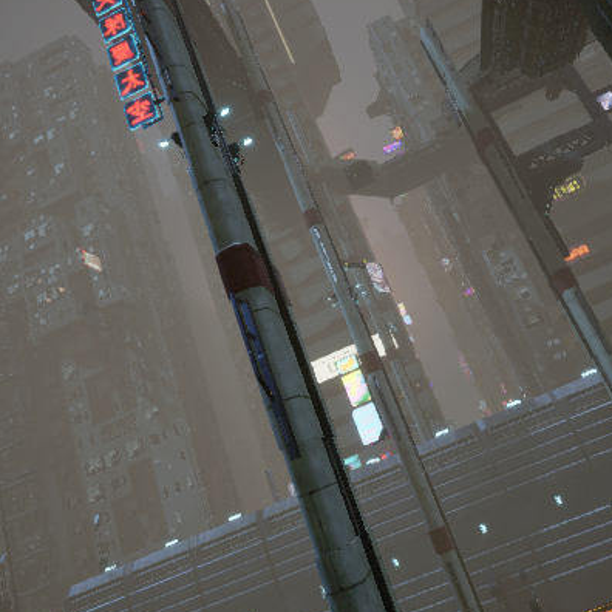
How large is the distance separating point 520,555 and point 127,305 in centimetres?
4949

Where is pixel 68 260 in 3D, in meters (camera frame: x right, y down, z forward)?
(-28.72, -5.62, 64.68)

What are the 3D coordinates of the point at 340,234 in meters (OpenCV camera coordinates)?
(3.38, -6.50, 44.61)

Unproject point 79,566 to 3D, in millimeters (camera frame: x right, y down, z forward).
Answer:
(-24680, 28915, 57666)

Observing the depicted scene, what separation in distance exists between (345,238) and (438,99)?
947 inches

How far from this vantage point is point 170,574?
4047cm

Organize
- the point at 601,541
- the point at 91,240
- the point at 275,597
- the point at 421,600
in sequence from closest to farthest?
the point at 601,541
the point at 421,600
the point at 275,597
the point at 91,240

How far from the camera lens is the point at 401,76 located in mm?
56210

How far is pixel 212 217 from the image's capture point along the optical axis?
1155 cm

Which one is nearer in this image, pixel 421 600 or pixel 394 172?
pixel 421 600

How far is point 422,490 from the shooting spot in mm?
23000

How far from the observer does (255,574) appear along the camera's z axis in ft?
122

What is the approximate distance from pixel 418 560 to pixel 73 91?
76340mm

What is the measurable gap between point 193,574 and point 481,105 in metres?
38.7

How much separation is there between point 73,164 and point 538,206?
2528 inches

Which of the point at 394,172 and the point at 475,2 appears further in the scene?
the point at 475,2

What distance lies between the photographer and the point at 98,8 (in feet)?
49.9

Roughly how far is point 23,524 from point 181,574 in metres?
33.3

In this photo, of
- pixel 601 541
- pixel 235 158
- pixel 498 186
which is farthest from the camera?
pixel 601 541

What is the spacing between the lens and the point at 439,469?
35097mm

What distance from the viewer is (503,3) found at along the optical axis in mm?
20692

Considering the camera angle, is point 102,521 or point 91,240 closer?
point 102,521

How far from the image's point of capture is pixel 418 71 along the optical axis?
55691mm
